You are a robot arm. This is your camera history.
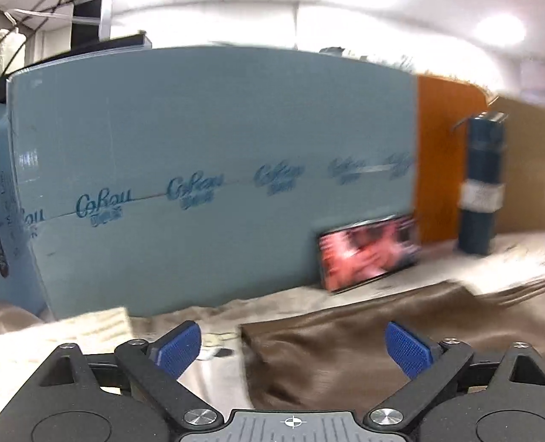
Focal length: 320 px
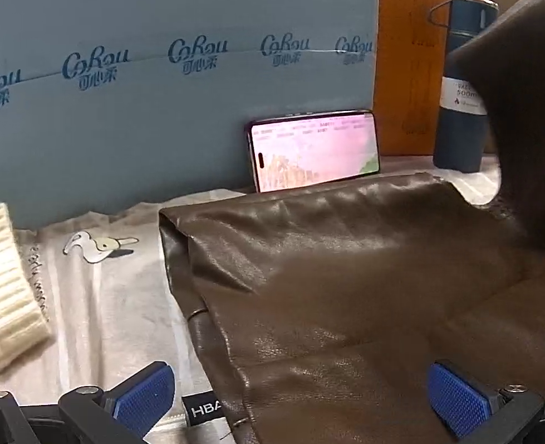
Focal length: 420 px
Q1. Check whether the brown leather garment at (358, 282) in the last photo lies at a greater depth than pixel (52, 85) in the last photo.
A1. Nope.

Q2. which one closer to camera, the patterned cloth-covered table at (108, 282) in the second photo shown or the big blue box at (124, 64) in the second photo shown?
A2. The patterned cloth-covered table, I think.

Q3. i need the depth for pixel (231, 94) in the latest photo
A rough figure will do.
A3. 36 cm, roughly.

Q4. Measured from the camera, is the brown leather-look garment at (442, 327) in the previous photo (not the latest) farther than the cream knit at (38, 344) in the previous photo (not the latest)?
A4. Yep.

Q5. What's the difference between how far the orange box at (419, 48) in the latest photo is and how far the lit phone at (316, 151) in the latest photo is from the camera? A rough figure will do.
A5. That's about 7 cm.

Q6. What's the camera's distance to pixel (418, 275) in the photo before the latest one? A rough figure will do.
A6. The camera is 38 cm from pixel (418, 275) in the photo before the latest one.

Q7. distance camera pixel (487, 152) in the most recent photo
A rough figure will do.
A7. 57 cm from the camera.

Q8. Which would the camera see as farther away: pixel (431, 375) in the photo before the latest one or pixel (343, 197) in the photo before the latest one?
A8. Pixel (343, 197) in the photo before the latest one is farther.

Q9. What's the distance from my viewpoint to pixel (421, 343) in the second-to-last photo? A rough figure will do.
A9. Roughly 10 cm from the viewpoint.

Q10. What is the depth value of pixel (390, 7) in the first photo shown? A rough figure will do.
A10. It's 327 cm away.

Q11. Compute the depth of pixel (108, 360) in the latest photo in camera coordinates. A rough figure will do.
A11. That's 18 cm.

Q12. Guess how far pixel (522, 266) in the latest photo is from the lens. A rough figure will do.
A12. Looks like 23 cm.

